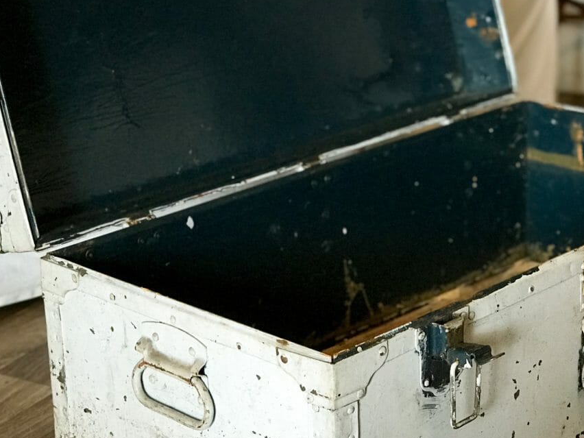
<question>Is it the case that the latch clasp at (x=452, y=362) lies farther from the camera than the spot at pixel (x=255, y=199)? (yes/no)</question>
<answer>no</answer>
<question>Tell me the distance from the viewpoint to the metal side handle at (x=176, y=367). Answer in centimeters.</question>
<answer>About 170.5 centimeters.</answer>
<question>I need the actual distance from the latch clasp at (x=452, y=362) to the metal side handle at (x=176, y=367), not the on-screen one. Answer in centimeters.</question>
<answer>I get 26.7 centimeters.</answer>
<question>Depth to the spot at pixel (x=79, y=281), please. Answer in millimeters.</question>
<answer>Depth: 1775 millimeters.</answer>
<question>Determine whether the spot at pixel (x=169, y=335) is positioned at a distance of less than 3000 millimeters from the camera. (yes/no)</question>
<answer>yes</answer>
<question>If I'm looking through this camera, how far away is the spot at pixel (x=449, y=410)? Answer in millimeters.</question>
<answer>Estimated at 1690 millimeters.</answer>
